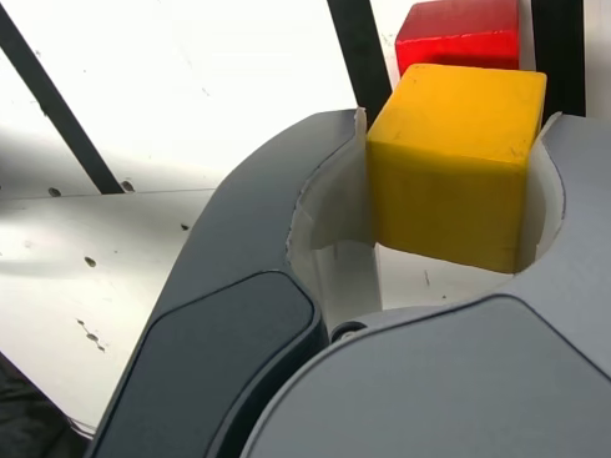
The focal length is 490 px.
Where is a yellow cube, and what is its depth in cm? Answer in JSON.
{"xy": [453, 160], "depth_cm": 11.2}
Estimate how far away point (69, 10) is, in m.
0.235
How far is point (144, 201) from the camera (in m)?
0.306
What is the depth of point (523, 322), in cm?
6.0
